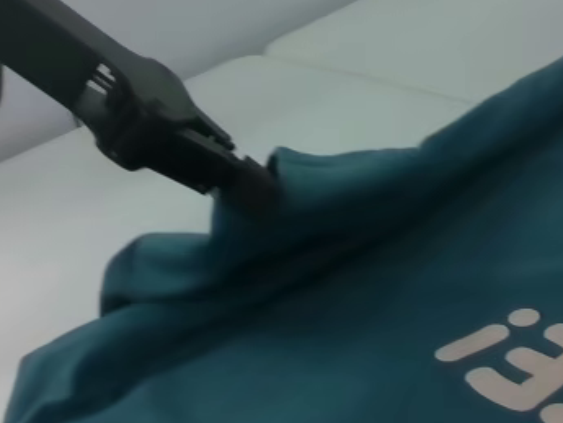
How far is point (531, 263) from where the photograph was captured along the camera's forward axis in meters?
0.478

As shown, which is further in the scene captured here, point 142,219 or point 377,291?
point 142,219

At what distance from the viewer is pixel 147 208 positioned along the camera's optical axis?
0.679 metres

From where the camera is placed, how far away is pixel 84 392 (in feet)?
1.596

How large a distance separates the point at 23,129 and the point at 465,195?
0.473 meters

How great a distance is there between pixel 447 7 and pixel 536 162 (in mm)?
347

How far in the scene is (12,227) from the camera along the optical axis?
2.358 ft

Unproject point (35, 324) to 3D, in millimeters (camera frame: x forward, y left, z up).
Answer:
(581, 141, -64)

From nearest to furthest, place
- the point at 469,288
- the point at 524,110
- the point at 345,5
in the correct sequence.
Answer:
the point at 469,288
the point at 524,110
the point at 345,5

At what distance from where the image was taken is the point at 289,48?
90.5 cm

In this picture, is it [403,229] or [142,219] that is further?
[142,219]

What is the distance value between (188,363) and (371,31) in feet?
1.561

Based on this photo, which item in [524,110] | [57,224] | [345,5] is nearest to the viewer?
[524,110]

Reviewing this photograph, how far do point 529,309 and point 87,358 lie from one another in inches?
8.66

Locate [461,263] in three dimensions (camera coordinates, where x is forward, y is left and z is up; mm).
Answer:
(493, -90, -26)

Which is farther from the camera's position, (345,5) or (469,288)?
(345,5)

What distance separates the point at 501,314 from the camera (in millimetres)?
448

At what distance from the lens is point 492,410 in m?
0.394

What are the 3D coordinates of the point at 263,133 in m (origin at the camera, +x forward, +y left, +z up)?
(0.739, 0.014, 0.059)

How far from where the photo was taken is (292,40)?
92.3cm

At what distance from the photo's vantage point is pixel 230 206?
479 mm

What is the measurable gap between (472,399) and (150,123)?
17.8 centimetres

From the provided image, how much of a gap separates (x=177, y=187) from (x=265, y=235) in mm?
200
